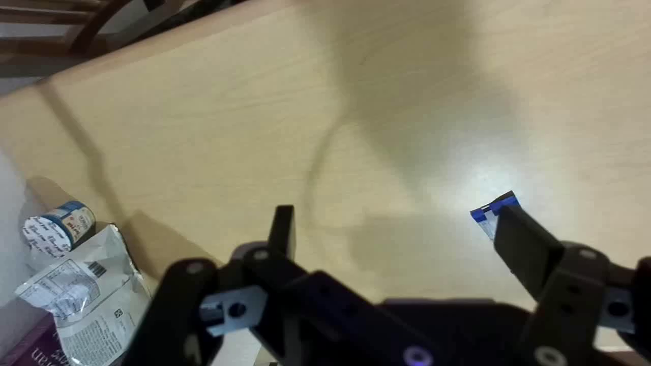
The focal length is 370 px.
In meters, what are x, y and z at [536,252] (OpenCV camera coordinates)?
(0.073, 0.024, 0.131)

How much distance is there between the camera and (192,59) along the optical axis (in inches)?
22.56

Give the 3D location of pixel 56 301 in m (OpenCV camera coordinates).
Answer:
(-0.507, 0.220, 0.700)

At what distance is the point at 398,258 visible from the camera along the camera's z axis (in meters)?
0.682

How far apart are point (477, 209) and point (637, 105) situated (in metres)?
0.244

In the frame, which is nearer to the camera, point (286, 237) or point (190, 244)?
point (286, 237)

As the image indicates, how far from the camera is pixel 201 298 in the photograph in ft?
0.321

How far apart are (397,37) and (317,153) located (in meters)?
0.215

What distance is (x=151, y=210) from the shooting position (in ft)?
2.445

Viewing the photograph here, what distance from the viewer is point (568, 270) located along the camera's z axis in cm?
10.6

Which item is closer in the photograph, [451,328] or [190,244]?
[451,328]

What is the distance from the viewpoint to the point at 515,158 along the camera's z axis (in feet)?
1.814

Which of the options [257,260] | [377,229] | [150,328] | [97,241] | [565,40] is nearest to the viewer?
[150,328]

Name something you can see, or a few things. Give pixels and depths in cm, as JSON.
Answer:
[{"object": "packet", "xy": [486, 218], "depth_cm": 60.1}]

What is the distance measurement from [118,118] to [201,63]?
202mm

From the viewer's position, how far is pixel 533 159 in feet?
1.800

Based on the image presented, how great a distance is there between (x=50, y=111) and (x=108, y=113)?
119 mm

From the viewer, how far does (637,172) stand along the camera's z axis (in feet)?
1.732
